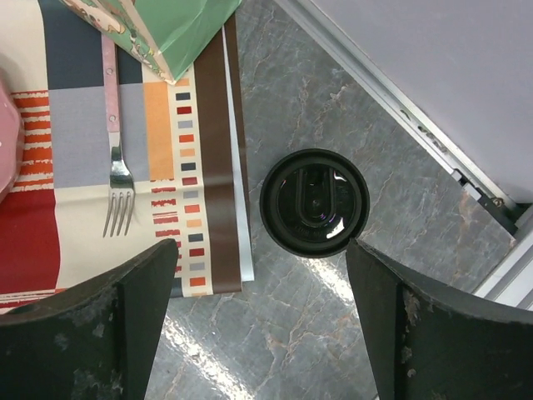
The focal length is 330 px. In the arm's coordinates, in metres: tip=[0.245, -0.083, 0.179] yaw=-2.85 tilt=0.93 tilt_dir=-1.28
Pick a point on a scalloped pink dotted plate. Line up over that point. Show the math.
Scalloped pink dotted plate: at (12, 128)
Spot straight below the gripper: (260, 233)
Error right in the picture ~ -0.232 m
Error up in the picture ~ 0.099 m
Picture right, in the arm's axes = (cos(yaw), sin(yaw)) = (cos(-2.85), sin(-2.85)) = (-0.958, -0.287)
Picture up, in the arm's axes = (-sin(yaw), cos(yaw)) = (0.287, -0.958)
Move = error right * picture right + error up * picture up = -0.232 * (-0.958, -0.287) + 0.099 * (0.287, -0.958) = (0.251, -0.028) m
New position = tip + move = (0.245, -0.083) + (0.251, -0.028) = (0.496, -0.111) m
Length of the move = sqrt(0.251**2 + (-0.028)**2) = 0.253 m
Lined up to begin with (within 0.02 m)? 0.253 >= 0.02, so no
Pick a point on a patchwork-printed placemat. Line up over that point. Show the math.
Patchwork-printed placemat: at (181, 129)
Spot straight below the gripper: (260, 233)
Error right in the picture ~ -0.077 m
Error up in the picture ~ 0.101 m
Picture right, in the arm's axes = (cos(yaw), sin(yaw)) = (cos(-2.85), sin(-2.85)) = (-0.958, -0.287)
Picture up, in the arm's axes = (-sin(yaw), cos(yaw)) = (0.287, -0.958)
Move = error right * picture right + error up * picture up = -0.077 * (-0.958, -0.287) + 0.101 * (0.287, -0.958) = (0.103, -0.075) m
New position = tip + move = (0.245, -0.083) + (0.103, -0.075) = (0.348, -0.158) m
Length of the move = sqrt(0.103**2 + (-0.075)**2) = 0.127 m
Lined up to begin with (within 0.02 m)? 0.127 >= 0.02, so no
